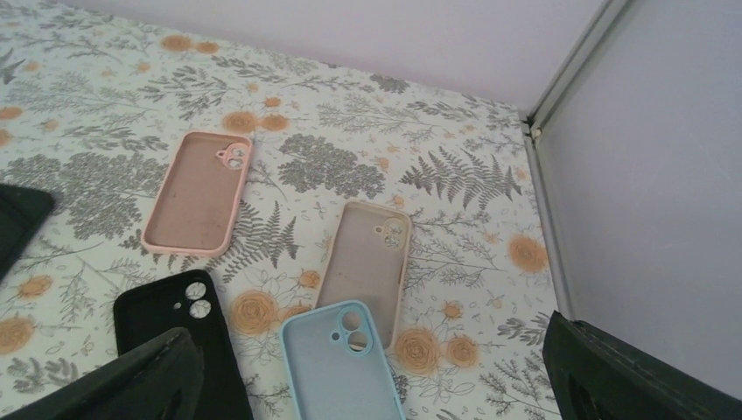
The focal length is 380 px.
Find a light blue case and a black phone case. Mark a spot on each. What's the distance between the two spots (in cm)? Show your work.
Light blue case: pixel (341, 382), depth ≈ 30.2 cm
Black phone case: pixel (145, 312), depth ≈ 30.2 cm
Offset in the image plane ≈ 16.9 cm
Depth offset = 30.2 − 30.2 = 0.0 cm
Straight-line distance = √(offset in the image plane² + depth offset²) = √(16.9² + 0.0²) = 16.9 cm
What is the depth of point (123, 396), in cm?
7.0
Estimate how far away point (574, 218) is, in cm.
45.2
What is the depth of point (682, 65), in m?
0.349
